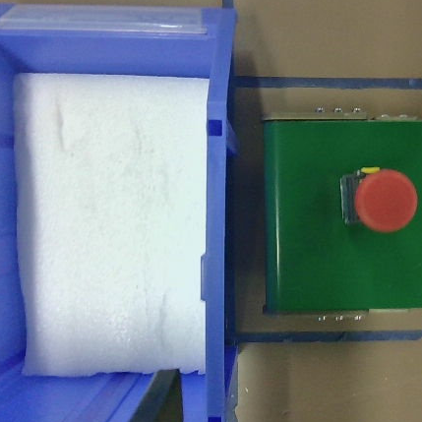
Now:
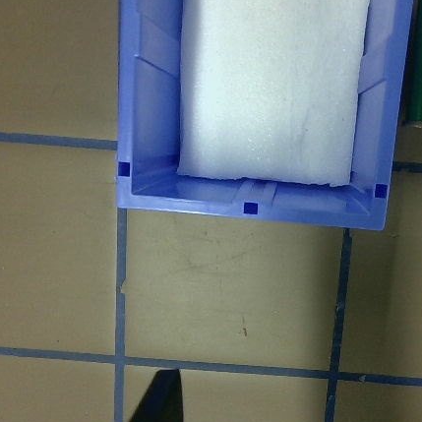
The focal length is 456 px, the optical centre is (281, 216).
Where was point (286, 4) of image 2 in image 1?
[129, 187]
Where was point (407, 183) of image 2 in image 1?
[292, 353]
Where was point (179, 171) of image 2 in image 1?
[25, 371]
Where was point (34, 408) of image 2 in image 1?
out of view
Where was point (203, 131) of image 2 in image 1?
[48, 327]
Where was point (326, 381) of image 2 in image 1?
out of view
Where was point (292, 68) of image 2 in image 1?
[142, 252]
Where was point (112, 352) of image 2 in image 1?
out of view
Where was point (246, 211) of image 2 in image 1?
out of view
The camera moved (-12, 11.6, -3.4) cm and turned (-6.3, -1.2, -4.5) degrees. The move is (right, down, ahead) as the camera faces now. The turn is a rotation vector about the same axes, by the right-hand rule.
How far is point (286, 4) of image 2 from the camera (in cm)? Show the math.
Match in image 1: (129, 187)
Lens distortion: small
Corrected for the turn = (129, 187) rotated by (6.3, 1.2, 4.5) degrees = (142, 125)
Disparity in x = 142 − 286 = -144 px
Pixels from centre = 142 − 281 = -139 px
Depth = (focal length × move right − pixels from centre × move ahead) ÷ disparity = (456 × (-12) − (-139) × (-3.4)) ÷ (-144) = (-5472 − 472.6) ÷ (-144) = -5944.6 ÷ (-144) = 41.3 cm
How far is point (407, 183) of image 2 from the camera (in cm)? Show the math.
Match in image 1: (292, 353)
Lens distortion: small
Corrected for the turn = (292, 353) rotated by (6.3, 1.2, 4.5) degrees = (293, 301)
Disparity in y = 301 − 183 = 118 px
Pixels from centre = 301 − 216 = 85 px
Depth = (focal length × move down − pixels from centre × move ahead) ÷ disparity = (456 × 11.6 − 85 × (-3.4)) ÷ 118 = (5289.6 − (-289)) ÷ 118 = 5578.6 ÷ 118 = 47.3 cm
